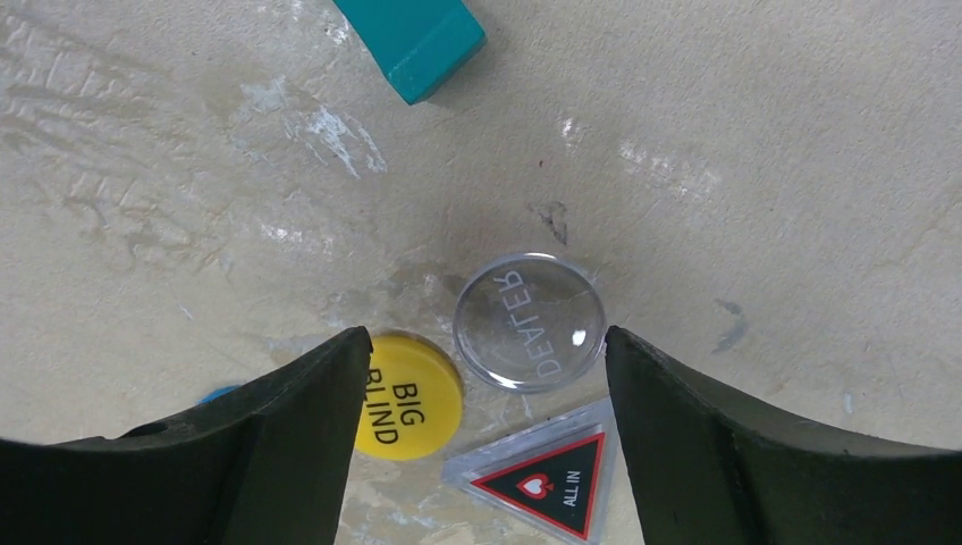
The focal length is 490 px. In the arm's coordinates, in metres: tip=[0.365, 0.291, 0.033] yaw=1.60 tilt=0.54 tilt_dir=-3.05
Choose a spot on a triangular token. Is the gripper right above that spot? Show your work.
Triangular token: at (539, 474)
Where the gripper would land: (486, 340)
Offset right in the picture ≈ 0.020 m
Offset up in the picture ≈ -0.052 m
Picture right, in the arm's axes = (cos(yaw), sin(yaw)) = (cos(1.60), sin(1.60)) = (-0.029, 1.000)
Picture up, in the arm's axes = (-sin(yaw), cos(yaw)) = (-1.000, -0.029)
Move = offset right × picture right + offset up × picture up = 0.020 × (-0.029, 1.000) + (-0.052) × (-1.000, -0.029) = (0.051, 0.022) m
Target = tip + move = (0.365, 0.291) + (0.051, 0.022) = (0.416, 0.313) m
Distance to move = √(0.051² + 0.022²) = 0.056 m
Lined up (within 0.02 m)? 0.056 ≥ 0.02, so no
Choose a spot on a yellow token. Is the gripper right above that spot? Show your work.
Yellow token: at (408, 425)
Where the gripper would land: (486, 340)
Offset right in the picture ≈ -0.028 m
Offset up in the picture ≈ -0.032 m
Picture right, in the arm's axes = (cos(yaw), sin(yaw)) = (cos(1.60), sin(1.60)) = (-0.029, 1.000)
Picture up, in the arm's axes = (-sin(yaw), cos(yaw)) = (-1.000, -0.029)
Move = offset right × picture right + offset up × picture up = -0.028 × (-0.029, 1.000) + (-0.032) × (-1.000, -0.029) = (0.033, -0.027) m
Target = tip + move = (0.365, 0.291) + (0.033, -0.027) = (0.398, 0.264) m
Distance to move = √(0.033² + (-0.027)²) = 0.043 m
Lined up (within 0.02 m)? 0.043 ≥ 0.02, so no
